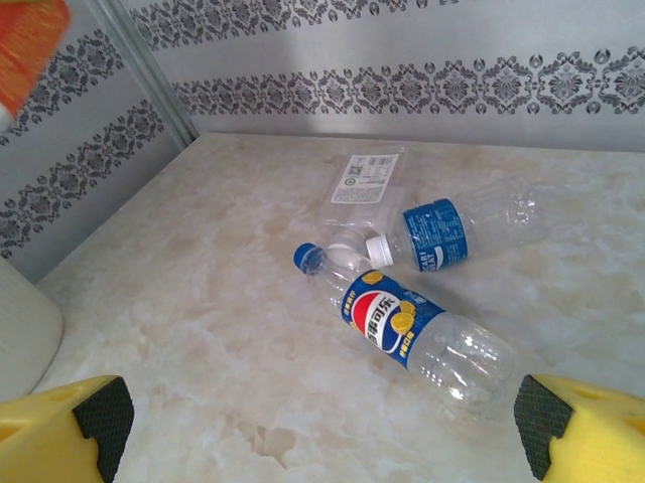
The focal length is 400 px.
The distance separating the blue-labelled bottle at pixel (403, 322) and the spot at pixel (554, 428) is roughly 22 cm.
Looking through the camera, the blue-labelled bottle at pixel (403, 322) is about 30 cm away.
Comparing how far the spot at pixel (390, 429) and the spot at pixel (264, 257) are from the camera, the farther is the spot at pixel (264, 257).
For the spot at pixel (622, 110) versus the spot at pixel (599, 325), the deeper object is the spot at pixel (622, 110).
